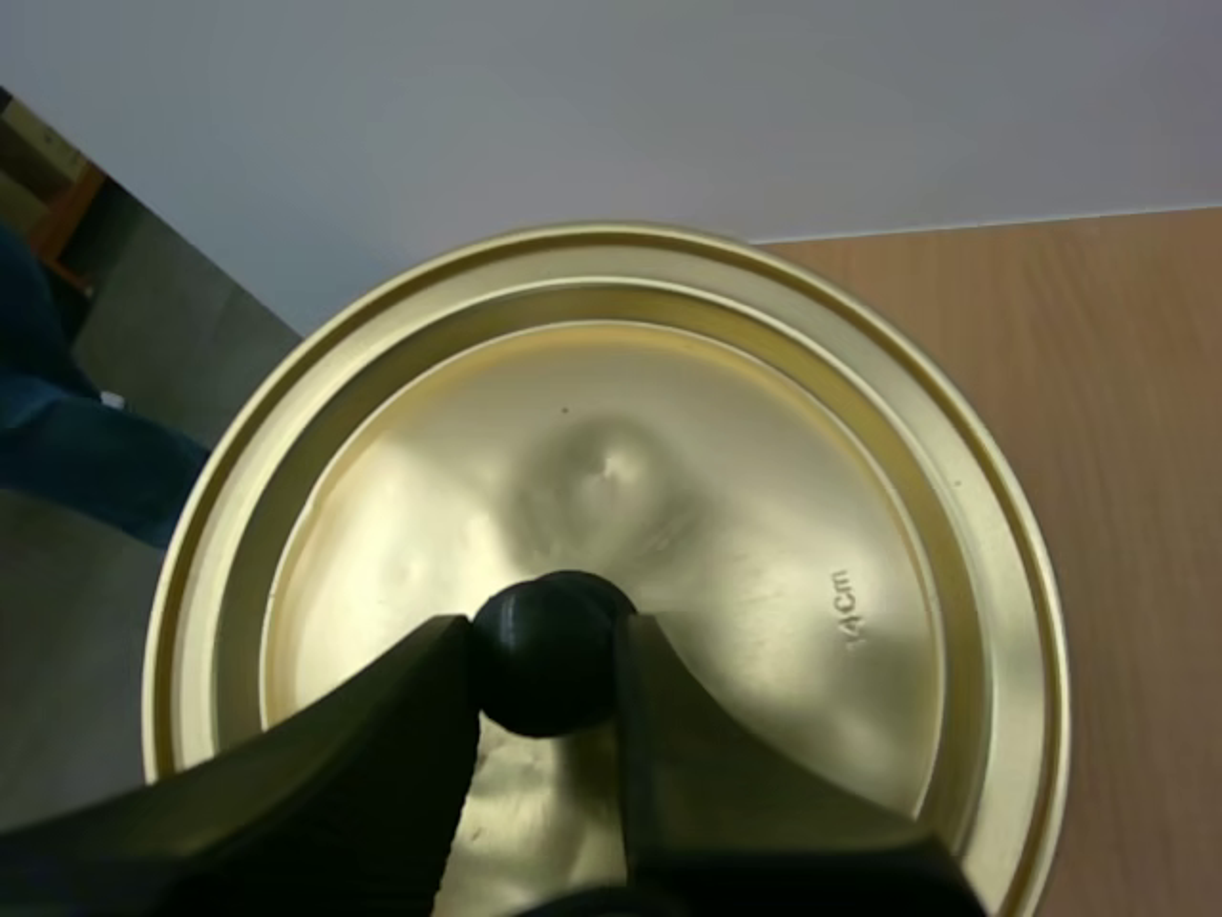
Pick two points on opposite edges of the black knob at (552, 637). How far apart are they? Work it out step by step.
Real span: about 2.6 cm
Edge pixels: (552, 574), (552, 734)
Span in pixels = 734 - 574 = 160 px
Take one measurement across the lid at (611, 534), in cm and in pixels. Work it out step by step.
Real span: about 15.8 cm
Edge pixels: (207, 470), (1057, 606)
Span in pixels = sqrt((1057 - 207)^2 + (606 - 470)^2) = 861 px
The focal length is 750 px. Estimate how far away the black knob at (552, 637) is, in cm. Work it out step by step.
Depth = focal length * real span / span in pixels = 750 * 2.6 / 160 = 12.2 cm
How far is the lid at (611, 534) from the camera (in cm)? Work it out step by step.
Depth = focal length * real span / span in pixels = 750 * 15.8 / 861 = 13.8 cm
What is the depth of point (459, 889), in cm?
12.9
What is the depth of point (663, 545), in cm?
14.3
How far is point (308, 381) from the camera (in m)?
0.153
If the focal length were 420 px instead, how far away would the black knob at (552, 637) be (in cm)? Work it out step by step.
Depth = focal length * real span / span in pixels = 420 * 2.6 / 160 = 6.8 cm
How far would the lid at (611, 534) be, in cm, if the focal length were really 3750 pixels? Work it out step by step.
Depth = focal length * real span / span in pixels = 3750 * 15.8 / 861 = 68.8 cm
